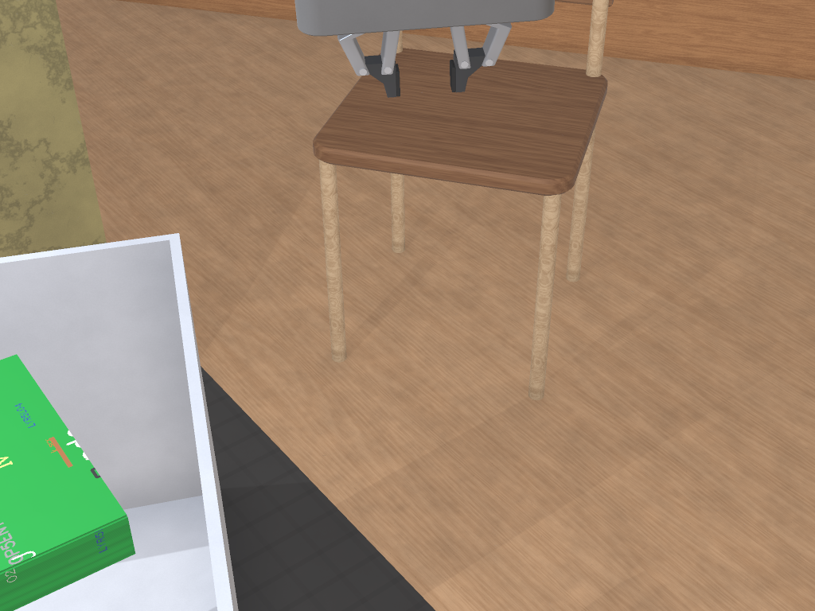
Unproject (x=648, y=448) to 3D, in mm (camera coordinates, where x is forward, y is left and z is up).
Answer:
(1883, -414, -245)

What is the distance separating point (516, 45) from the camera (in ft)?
10.522

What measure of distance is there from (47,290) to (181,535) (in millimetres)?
203

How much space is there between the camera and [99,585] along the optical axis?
717mm

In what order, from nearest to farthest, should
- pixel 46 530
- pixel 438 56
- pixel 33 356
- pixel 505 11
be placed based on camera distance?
pixel 46 530
pixel 505 11
pixel 33 356
pixel 438 56

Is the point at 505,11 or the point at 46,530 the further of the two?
the point at 505,11

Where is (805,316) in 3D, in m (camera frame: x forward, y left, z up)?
(2.173, -0.790, -0.021)

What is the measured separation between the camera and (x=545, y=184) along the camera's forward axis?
67.22 inches

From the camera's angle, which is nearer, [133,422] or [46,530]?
[46,530]

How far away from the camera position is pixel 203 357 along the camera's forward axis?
2.087 metres

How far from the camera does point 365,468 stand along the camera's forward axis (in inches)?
72.88

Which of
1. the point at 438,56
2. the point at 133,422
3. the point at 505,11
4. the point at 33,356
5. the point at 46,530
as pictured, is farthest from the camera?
the point at 438,56

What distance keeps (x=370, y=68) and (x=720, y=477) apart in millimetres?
1357

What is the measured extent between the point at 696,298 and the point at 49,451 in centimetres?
183.1

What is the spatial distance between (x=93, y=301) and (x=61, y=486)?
153 mm

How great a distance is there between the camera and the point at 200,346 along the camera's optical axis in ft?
6.936

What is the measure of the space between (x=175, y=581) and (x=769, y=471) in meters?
1.354

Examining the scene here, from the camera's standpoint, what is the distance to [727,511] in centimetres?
176.8

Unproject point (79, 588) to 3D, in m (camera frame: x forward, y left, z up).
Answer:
(0.715, 0.214, -0.185)

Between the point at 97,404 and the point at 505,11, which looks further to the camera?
the point at 97,404

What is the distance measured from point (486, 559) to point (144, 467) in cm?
102.9

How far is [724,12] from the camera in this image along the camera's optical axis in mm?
2973

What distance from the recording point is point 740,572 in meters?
1.669
